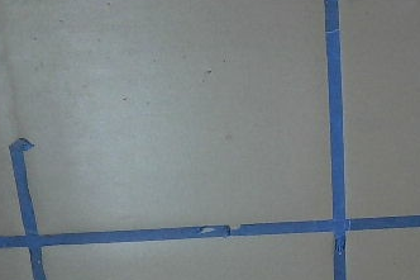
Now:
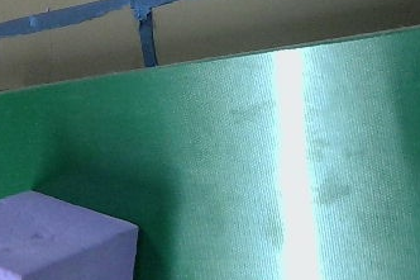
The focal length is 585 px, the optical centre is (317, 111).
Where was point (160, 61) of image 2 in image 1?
out of view
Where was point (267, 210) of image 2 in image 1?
out of view
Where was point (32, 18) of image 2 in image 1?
out of view
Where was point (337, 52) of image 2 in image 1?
out of view
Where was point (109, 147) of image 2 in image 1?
out of view
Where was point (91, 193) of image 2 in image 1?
out of view
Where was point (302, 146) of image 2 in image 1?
out of view
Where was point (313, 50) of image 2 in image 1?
out of view
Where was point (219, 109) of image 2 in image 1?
out of view
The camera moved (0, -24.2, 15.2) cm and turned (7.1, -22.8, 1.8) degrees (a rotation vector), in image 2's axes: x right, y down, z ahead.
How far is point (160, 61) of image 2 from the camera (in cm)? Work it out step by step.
Match in image 1: out of view, so can't triangulate
Estimated depth ≈ 30.7 cm
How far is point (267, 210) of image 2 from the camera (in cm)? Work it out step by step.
Match in image 1: out of view, so can't triangulate
Estimated depth ≈ 21.7 cm
